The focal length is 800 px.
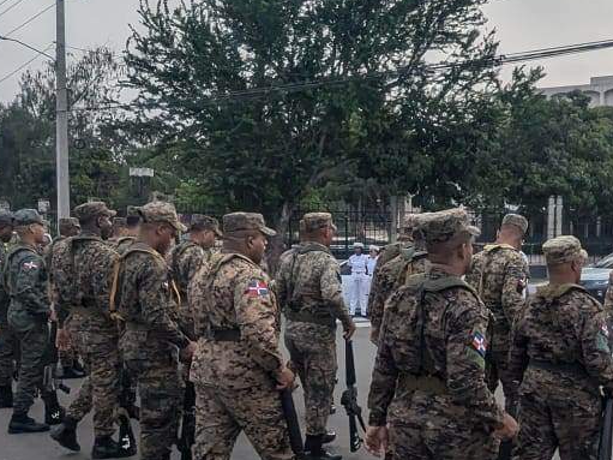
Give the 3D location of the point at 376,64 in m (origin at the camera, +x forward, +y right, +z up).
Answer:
(23.47, 2.10, 4.78)

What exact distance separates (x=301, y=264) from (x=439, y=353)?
117 inches

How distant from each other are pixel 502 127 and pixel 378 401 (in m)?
22.1

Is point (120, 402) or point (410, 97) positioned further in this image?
point (410, 97)

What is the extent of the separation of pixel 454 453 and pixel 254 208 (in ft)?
66.7

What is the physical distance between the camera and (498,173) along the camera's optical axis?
24825 mm

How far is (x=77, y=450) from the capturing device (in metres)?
6.45

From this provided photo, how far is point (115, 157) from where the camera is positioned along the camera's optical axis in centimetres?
3582

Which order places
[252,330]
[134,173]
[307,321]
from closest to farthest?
1. [252,330]
2. [307,321]
3. [134,173]

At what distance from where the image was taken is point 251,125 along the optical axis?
23200 mm

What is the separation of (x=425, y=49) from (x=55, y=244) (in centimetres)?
1888

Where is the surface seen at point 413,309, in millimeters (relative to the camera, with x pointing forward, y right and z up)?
(3347, 457, -336)

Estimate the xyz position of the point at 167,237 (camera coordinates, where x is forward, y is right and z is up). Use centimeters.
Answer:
(555, -89, -6)

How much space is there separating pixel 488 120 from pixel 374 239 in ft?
19.9

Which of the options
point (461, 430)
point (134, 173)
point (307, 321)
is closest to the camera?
point (461, 430)

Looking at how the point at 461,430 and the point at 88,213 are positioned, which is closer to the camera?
the point at 461,430

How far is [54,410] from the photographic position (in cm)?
733

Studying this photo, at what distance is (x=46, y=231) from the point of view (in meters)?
8.05

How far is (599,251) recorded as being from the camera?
32.8m

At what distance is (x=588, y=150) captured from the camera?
27021 mm

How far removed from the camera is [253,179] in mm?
23586

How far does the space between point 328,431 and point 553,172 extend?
21415mm

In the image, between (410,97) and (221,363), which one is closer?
(221,363)
